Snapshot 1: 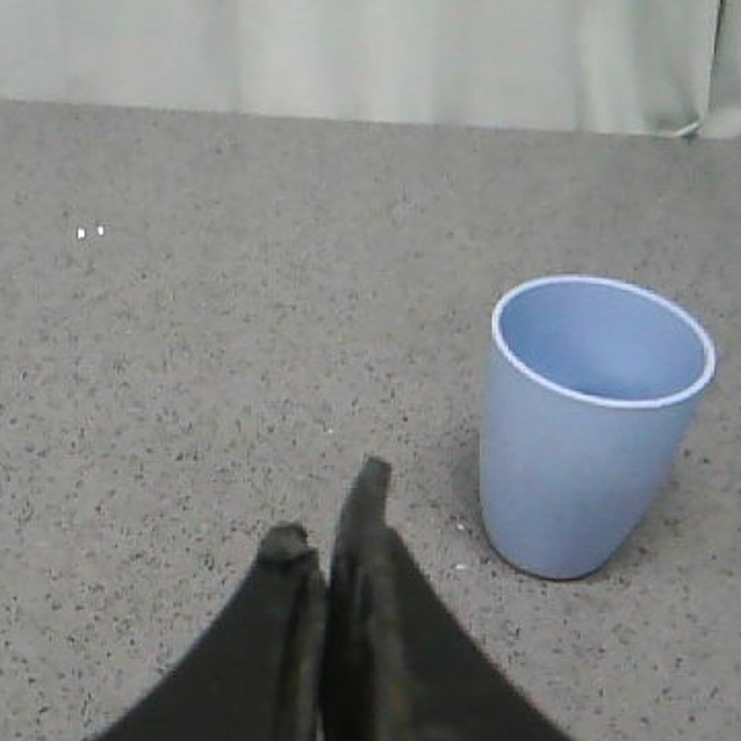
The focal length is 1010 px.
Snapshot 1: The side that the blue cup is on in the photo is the right.
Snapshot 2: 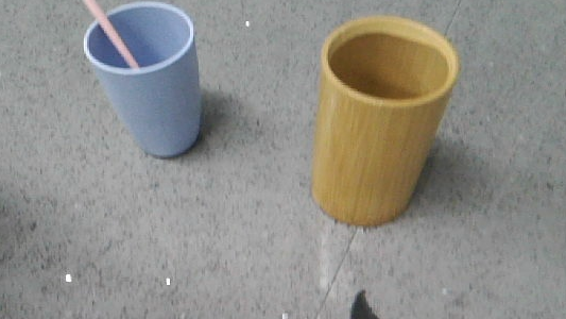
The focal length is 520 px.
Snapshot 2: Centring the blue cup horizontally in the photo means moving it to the right.
